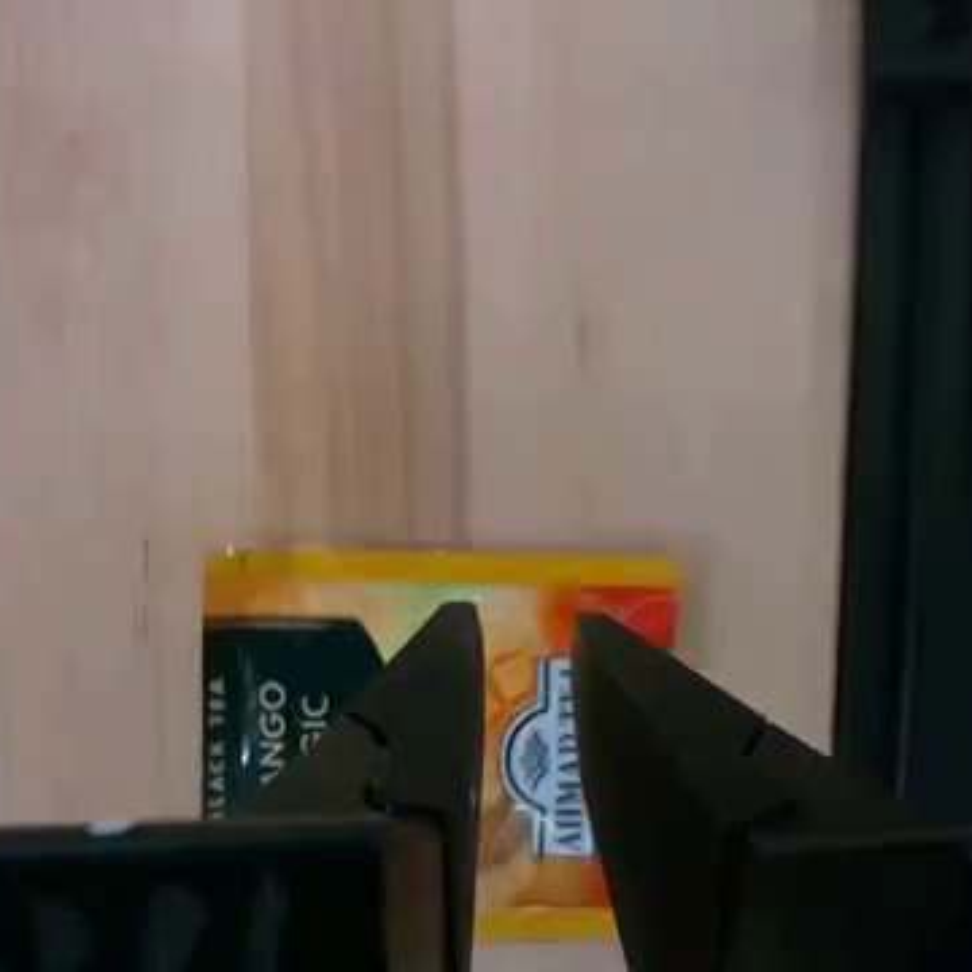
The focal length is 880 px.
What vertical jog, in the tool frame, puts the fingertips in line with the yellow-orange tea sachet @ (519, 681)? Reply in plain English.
Move the gripper 1.1 inches down.

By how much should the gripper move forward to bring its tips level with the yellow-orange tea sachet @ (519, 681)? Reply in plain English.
Still 1.5 inches.

